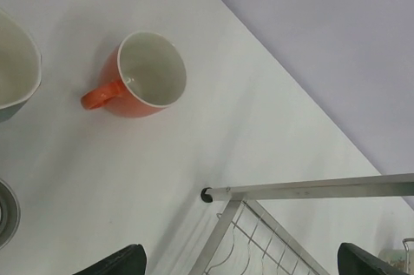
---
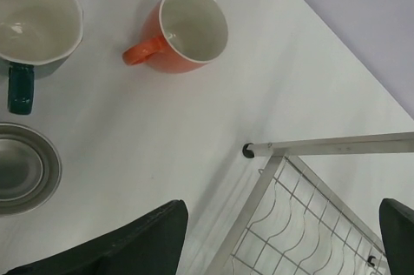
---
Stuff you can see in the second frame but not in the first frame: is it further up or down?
down

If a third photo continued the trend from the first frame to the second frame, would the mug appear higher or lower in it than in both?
higher

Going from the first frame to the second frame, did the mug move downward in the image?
no

